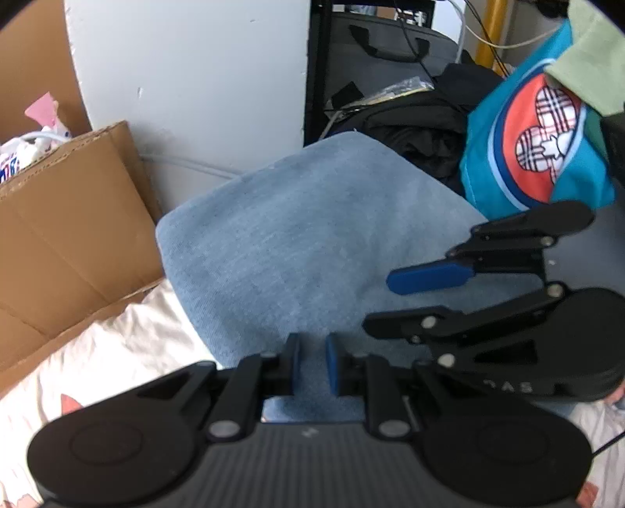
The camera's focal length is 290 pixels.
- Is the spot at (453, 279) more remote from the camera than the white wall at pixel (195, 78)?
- no
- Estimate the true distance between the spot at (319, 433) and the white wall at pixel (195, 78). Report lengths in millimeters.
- 327 mm
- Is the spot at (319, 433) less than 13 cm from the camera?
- yes
